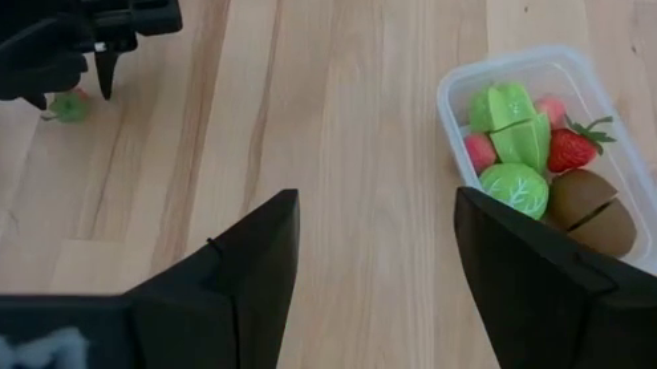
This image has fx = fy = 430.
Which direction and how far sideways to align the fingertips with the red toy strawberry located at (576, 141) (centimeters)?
Right by 16.8 cm
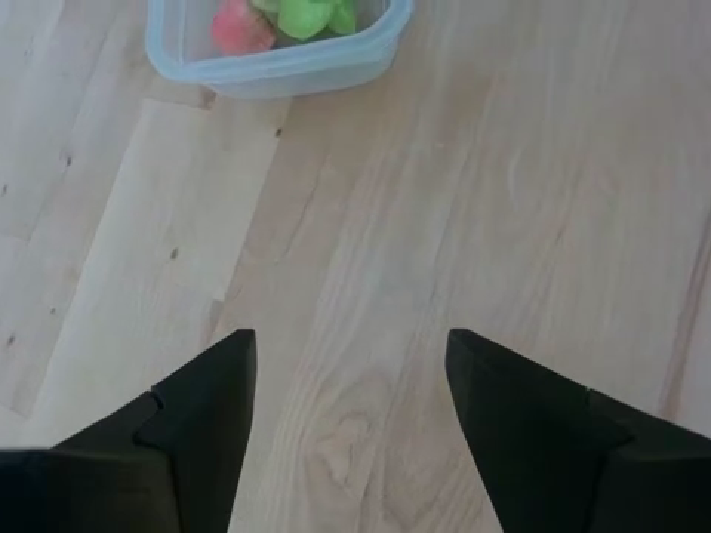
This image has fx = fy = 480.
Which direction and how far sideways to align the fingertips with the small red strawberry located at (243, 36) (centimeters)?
Left by 4.4 cm
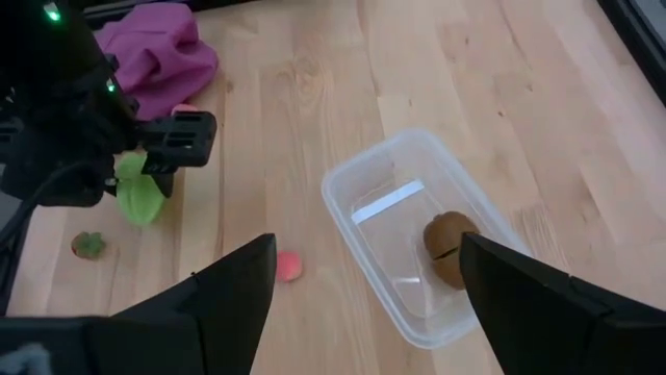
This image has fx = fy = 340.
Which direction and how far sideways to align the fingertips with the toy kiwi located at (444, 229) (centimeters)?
Right by 8.4 cm
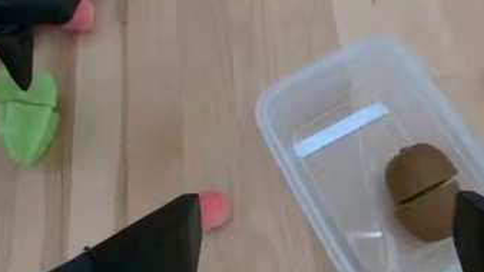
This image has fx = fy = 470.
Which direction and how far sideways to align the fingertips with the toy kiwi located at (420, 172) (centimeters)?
Right by 8.2 cm
